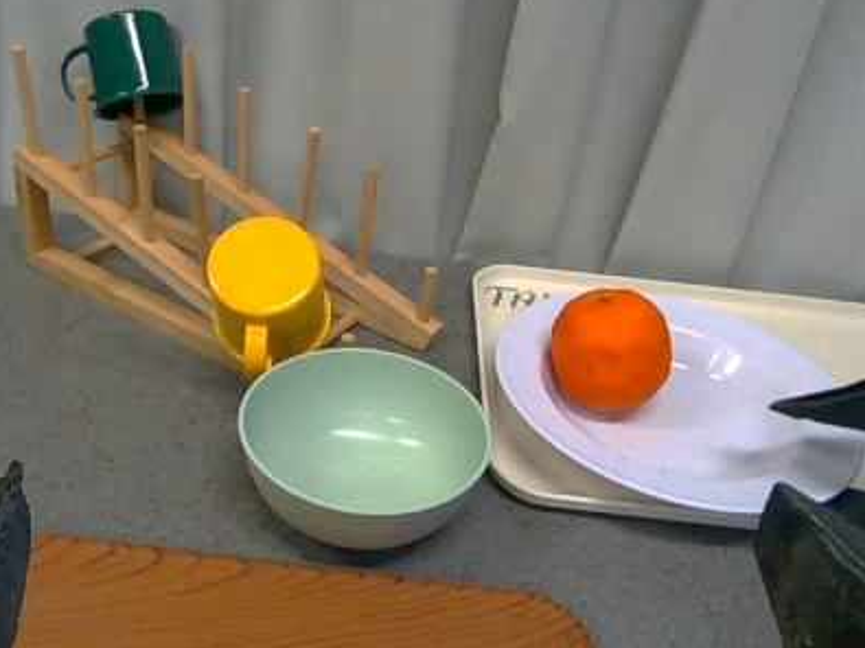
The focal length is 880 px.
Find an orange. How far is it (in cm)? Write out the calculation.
Pixel: (609, 338)
Edges: (550, 350), (671, 350)
Span in the image = 671 - 550 = 121 px
True span ≈ 7.3 cm
Distance from the camera = focal length * true span / span in the image = 880 * 7.3 / 121 = 53.1 cm
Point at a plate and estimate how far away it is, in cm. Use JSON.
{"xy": [708, 445], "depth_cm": 56.4}
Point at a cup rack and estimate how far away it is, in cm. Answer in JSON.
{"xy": [139, 149], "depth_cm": 62.4}
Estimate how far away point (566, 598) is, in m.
0.46
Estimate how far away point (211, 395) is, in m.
0.59
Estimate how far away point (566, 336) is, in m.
0.56
